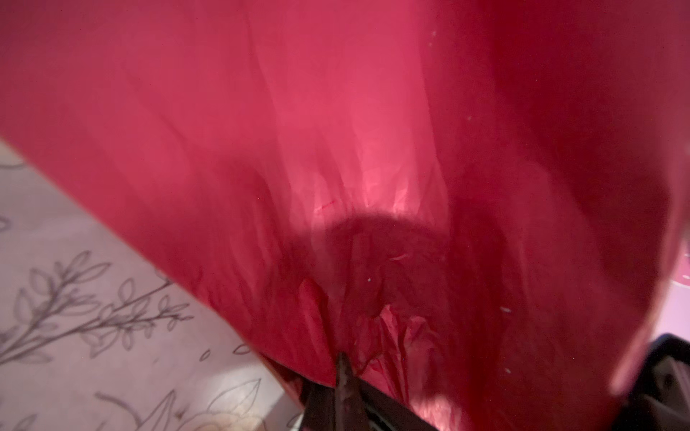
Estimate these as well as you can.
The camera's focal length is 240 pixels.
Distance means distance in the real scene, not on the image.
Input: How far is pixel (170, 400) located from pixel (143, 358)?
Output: 13 mm
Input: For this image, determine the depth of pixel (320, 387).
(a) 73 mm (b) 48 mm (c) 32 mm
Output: a
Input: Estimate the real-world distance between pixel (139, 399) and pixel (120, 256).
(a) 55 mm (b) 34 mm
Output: b
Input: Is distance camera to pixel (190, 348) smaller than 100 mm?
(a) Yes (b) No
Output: a
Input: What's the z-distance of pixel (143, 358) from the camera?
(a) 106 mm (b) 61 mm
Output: b
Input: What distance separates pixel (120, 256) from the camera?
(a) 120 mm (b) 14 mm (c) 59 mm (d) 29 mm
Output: c
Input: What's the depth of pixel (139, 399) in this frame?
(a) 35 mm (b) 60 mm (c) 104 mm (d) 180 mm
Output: b
